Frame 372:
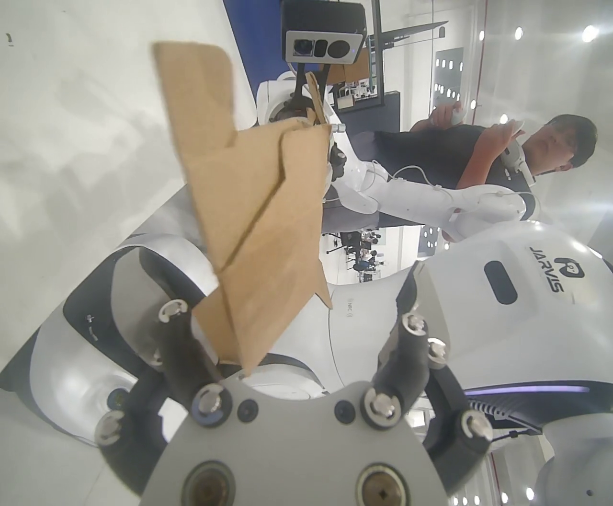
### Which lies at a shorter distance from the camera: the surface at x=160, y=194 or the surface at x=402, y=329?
surface at x=402, y=329

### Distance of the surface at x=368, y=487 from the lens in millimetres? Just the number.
46

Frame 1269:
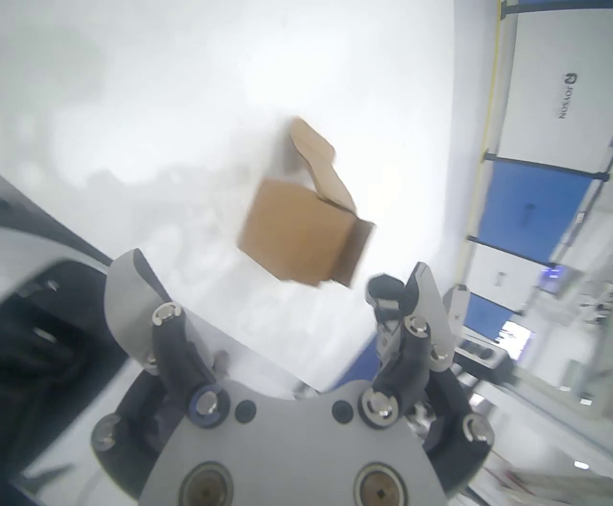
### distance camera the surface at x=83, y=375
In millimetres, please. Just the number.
529

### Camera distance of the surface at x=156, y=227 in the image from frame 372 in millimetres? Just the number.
1007

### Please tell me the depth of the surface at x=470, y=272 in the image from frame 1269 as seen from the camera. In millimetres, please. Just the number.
3825

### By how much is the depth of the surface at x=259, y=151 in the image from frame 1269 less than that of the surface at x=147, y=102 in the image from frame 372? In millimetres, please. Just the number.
76

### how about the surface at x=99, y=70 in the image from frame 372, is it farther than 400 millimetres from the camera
no

